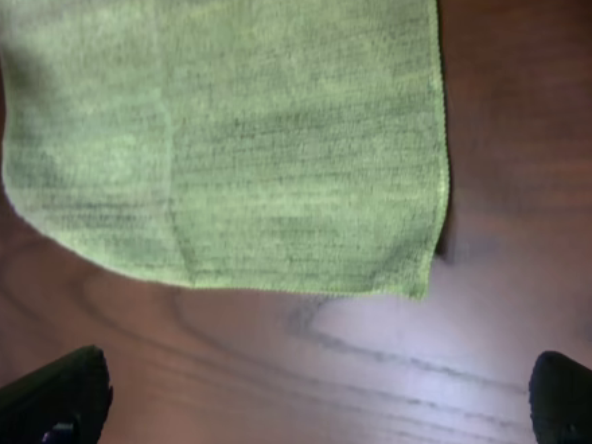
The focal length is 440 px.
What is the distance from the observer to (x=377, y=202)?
0.652 feet

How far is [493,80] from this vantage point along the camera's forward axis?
6.55 inches

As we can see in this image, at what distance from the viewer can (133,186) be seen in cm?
27.9

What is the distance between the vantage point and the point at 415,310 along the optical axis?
7.81 inches

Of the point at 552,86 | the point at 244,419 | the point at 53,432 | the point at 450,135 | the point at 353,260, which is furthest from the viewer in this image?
the point at 244,419

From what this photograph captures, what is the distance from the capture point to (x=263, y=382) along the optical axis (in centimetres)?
25.3

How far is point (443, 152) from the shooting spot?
0.180m

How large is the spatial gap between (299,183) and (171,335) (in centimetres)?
14.1

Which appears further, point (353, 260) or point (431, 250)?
point (353, 260)

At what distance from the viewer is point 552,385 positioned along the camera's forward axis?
8.2 cm

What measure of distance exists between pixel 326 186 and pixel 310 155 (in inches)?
0.67

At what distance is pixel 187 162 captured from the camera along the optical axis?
0.252 meters

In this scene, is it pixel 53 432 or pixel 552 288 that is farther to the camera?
pixel 552 288

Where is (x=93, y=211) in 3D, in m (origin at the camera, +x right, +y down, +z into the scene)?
(-0.134, -0.007, 0.295)

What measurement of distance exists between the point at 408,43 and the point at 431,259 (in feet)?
0.295

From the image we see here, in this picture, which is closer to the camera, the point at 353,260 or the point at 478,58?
the point at 478,58

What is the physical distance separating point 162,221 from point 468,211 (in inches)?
6.96

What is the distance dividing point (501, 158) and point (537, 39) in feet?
0.147

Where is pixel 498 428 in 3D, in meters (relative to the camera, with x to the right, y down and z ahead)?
(0.090, 0.092, 0.188)

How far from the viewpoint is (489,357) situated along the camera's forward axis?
7.30 inches

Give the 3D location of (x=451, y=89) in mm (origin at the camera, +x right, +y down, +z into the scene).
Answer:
(63, -54, 175)

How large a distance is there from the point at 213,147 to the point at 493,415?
0.625ft

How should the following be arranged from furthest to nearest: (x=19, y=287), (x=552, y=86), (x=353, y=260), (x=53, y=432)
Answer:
1. (x=19, y=287)
2. (x=353, y=260)
3. (x=552, y=86)
4. (x=53, y=432)
